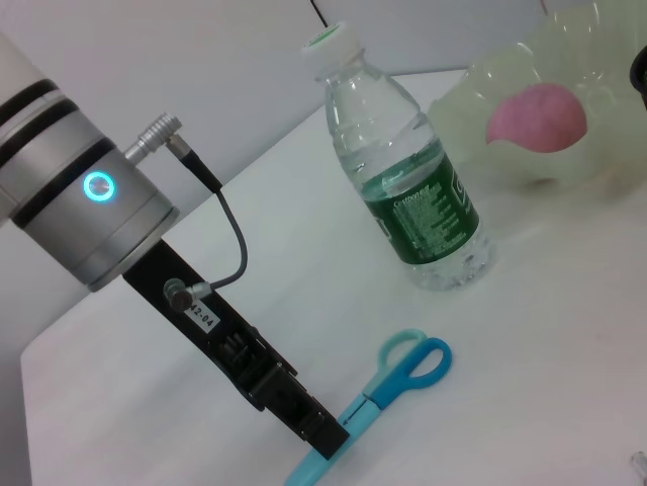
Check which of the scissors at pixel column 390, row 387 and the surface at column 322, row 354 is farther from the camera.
the surface at column 322, row 354
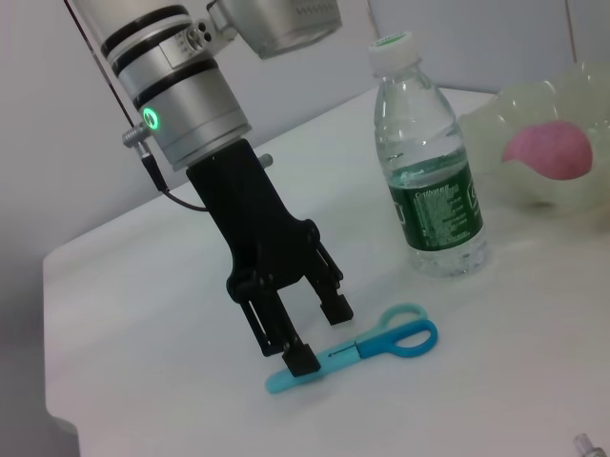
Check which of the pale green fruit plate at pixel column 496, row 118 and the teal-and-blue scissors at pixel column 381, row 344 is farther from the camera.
the pale green fruit plate
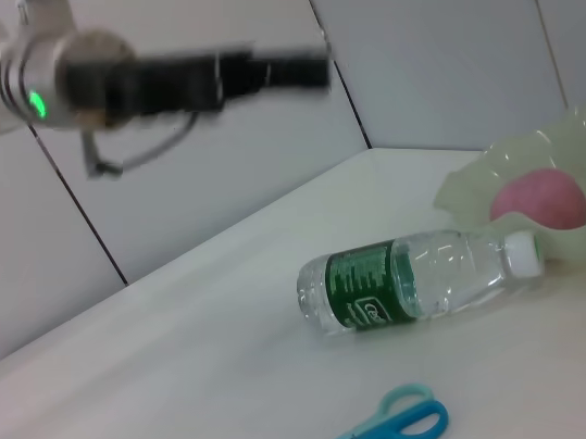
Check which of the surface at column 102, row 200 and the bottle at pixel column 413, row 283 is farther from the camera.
the surface at column 102, row 200
